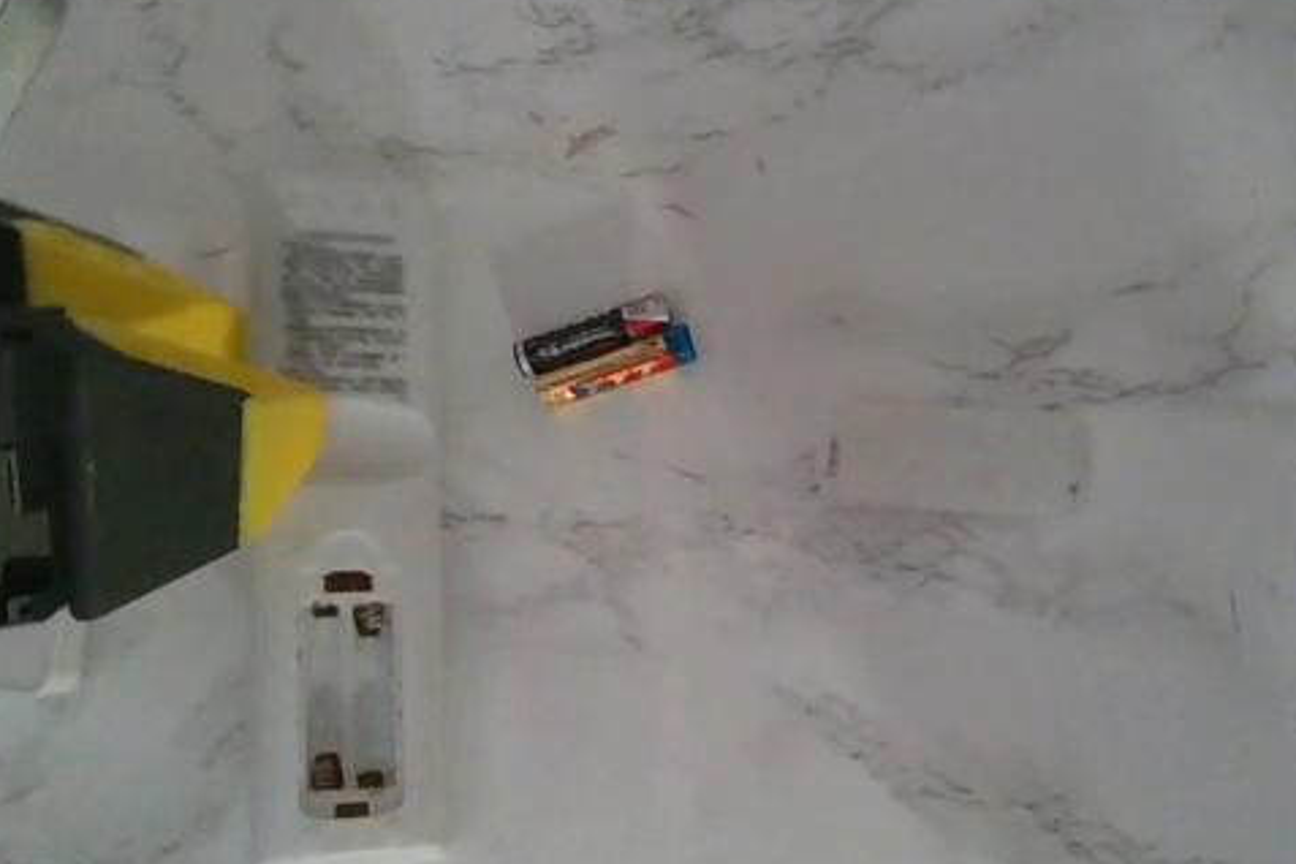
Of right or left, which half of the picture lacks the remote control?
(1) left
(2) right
(2) right
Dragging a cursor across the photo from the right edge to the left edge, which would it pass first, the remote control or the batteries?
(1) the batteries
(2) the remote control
(1) the batteries
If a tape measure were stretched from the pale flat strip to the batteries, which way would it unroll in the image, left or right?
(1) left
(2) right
(1) left
